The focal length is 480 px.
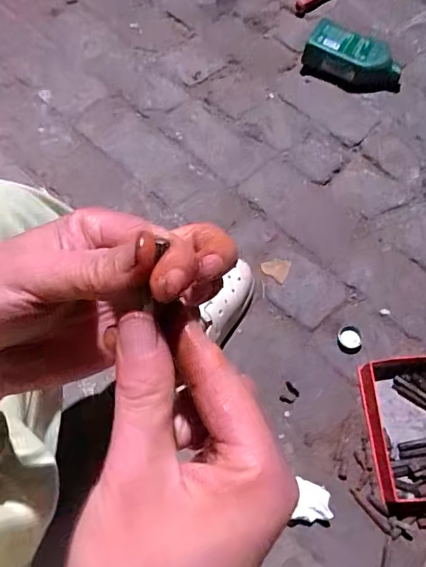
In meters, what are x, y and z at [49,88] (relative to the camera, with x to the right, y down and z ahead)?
(-0.358, -0.427, 1.051)

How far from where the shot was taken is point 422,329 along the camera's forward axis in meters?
0.83

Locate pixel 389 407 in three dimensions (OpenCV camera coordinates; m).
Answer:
(0.283, 0.200, 0.767)

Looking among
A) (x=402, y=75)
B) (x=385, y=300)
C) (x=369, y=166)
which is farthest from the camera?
(x=402, y=75)

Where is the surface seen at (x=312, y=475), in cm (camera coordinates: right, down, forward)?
(15.2, 29.3, 72.6)

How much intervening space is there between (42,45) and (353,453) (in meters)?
1.10

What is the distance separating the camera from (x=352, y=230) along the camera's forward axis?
2.990 feet

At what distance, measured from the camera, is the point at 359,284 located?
861mm

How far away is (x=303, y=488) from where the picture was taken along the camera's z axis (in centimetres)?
69.5

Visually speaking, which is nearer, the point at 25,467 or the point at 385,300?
the point at 25,467

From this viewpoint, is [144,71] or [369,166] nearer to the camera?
[369,166]

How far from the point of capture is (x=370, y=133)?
1.02 metres

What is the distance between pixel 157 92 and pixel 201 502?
104.3 centimetres

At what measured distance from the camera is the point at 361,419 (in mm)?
761

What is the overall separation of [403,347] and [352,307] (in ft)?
0.35

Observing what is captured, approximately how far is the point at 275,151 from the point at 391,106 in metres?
0.29

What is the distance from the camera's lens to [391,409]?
0.77 metres

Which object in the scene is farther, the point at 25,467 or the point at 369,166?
the point at 369,166

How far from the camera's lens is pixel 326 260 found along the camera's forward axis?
2.895 ft

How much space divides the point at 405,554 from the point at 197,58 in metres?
1.06

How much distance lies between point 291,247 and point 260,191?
14.1cm

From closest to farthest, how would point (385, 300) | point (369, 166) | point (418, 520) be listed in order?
point (418, 520) < point (385, 300) < point (369, 166)

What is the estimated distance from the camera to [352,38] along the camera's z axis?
1078 millimetres
